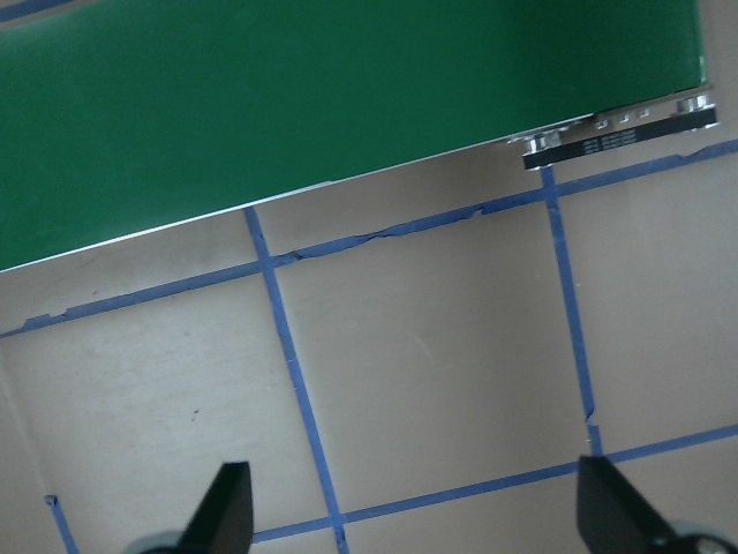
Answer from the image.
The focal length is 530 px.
viewer distance to the spot at [190, 341]: 45.9cm
distance from camera to the spot at [390, 149]: 35.6cm
nearest to cam (the spot at [655, 60]|the spot at [113, 379]): The spot at [655, 60]
depth at the spot at [264, 461]: 47.8cm
measured depth of the spot at [29, 517]: 49.0cm
Distance (the spot at [113, 379], the spot at [264, 461]): 15.1cm
the spot at [155, 523] z distance from camera: 49.0cm
